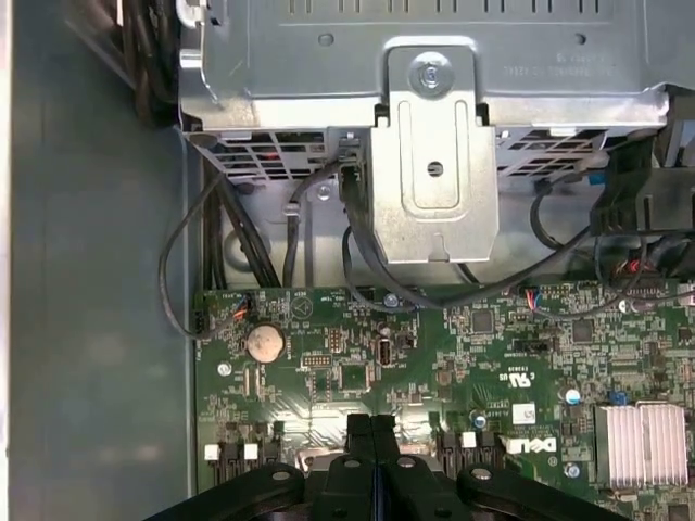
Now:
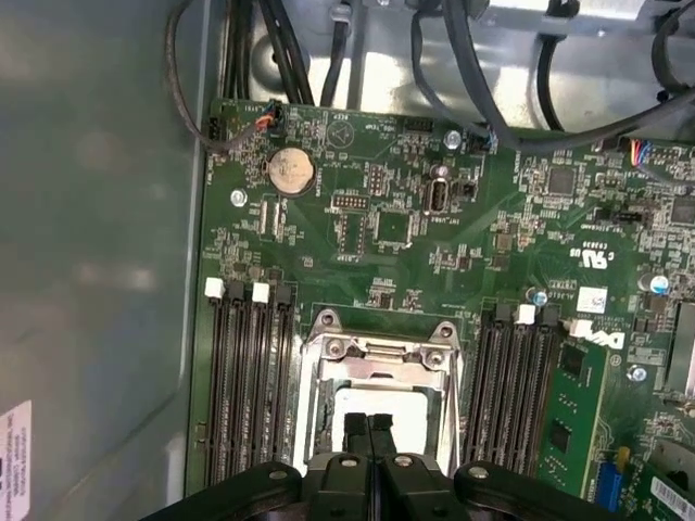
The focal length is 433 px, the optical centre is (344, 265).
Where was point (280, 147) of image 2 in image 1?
[254, 324]
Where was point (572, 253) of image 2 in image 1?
[501, 377]
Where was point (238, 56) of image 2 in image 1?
[212, 250]
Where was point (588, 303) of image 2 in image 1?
[521, 416]
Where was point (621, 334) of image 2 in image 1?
[553, 439]
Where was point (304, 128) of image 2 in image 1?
[272, 306]
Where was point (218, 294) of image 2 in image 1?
[216, 457]
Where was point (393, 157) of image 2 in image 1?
[346, 321]
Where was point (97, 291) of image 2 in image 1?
[124, 498]
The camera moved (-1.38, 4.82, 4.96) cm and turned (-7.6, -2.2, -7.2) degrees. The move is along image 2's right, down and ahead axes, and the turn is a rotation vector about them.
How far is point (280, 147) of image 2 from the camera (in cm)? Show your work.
Match in image 1: (254, 324)
Lens distortion: small
Corrected for the turn = (254, 324) rotated by (7.6, 2.2, 7.2) degrees = (269, 256)
Parallax in y = 256 - 147 = 109 px
Pixels from centre = 256 - 265 = -9 px
Depth = (focal length * move down - pixels from centre * move ahead) / parallax = (433 * 4.82 - (-9) * 4.96) / 109 = (2087.06 - (-44.64)) / 109 = 2131.7 / 109 = 19.6 cm
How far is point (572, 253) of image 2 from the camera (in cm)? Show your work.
Match in image 1: (501, 377)
Lens distortion: small
Corrected for the turn = (501, 377) rotated by (7.6, 2.2, 7.2) degrees = (504, 338)
Parallax in y = 338 - 253 = 85 px
Pixels from centre = 338 - 265 = 73 px
Depth = (focal length * move down - pixels from centre * move ahead) / parallax = (433 * 4.82 - 73 * 4.96) / 85 = (2087.06 - 362.08) / 85 = 1724.98 / 85 = 20.3 cm
